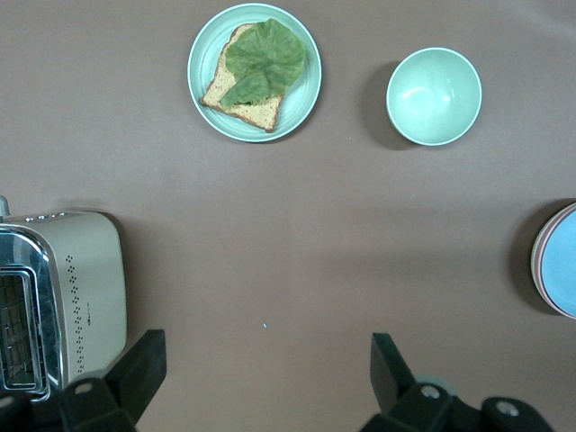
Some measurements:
dist point (22, 330) to point (282, 303) (centimeters): 35.2
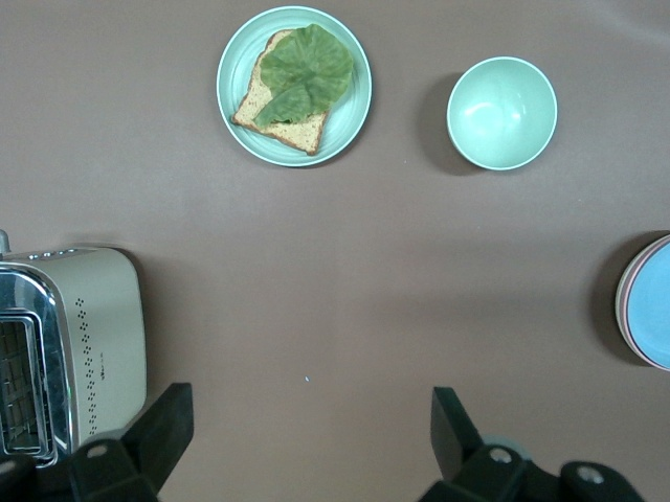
dist point (562, 154) to point (221, 68) (centimeters): 46.9
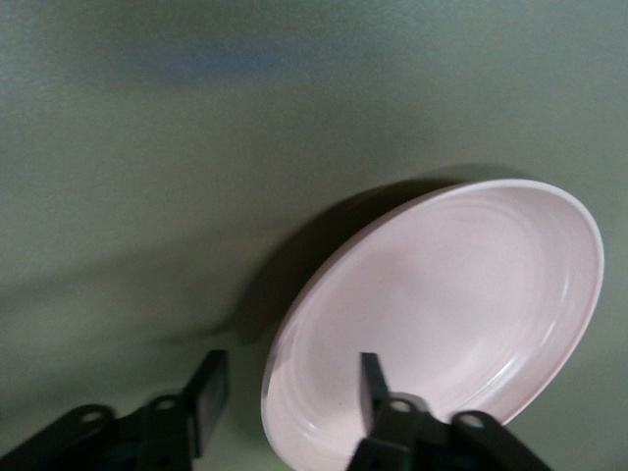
dist point (151, 269) to point (435, 262) (centimeters): 13.3
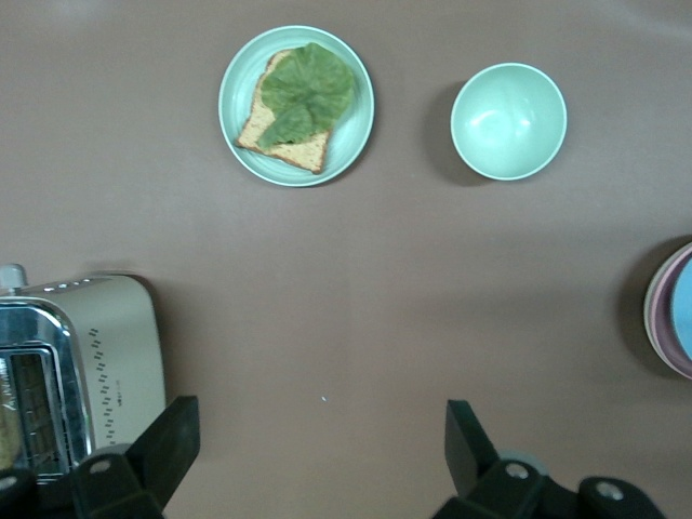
dist point (261, 503) to point (601, 60) (centimeters): 77.4
